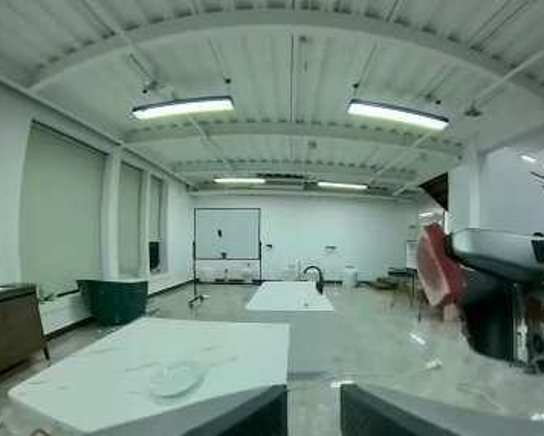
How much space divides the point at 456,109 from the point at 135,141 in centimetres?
477.1

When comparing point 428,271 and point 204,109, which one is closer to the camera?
point 428,271

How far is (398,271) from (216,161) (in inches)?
188.74

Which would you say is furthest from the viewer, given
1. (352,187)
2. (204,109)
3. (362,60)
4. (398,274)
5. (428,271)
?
(352,187)

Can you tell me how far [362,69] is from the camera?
219.3 cm

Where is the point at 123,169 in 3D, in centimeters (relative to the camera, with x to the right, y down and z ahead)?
(-279.1, -99.8, 414.8)

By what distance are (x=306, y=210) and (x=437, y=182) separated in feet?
10.14

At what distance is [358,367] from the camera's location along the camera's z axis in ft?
5.55

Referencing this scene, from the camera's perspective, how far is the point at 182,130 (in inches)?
145.52

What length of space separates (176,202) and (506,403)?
6.71 m

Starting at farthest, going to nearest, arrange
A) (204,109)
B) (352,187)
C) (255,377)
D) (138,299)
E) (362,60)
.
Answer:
1. (352,187)
2. (138,299)
3. (204,109)
4. (362,60)
5. (255,377)

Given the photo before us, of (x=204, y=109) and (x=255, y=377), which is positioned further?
(x=204, y=109)

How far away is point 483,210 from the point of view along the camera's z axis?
263.6 centimetres

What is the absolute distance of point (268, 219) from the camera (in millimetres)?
5468

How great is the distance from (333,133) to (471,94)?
6.383 feet

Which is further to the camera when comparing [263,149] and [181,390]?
[263,149]

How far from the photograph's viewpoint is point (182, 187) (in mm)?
6108

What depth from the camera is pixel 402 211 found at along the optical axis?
16.288ft

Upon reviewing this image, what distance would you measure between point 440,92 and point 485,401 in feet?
10.39

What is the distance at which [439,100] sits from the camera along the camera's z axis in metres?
2.34

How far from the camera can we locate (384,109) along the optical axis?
2.31m

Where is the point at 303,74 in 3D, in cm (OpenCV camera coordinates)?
(29.5, -159.6, 242.6)

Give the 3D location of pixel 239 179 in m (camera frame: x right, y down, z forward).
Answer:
(-0.768, -0.897, 5.515)
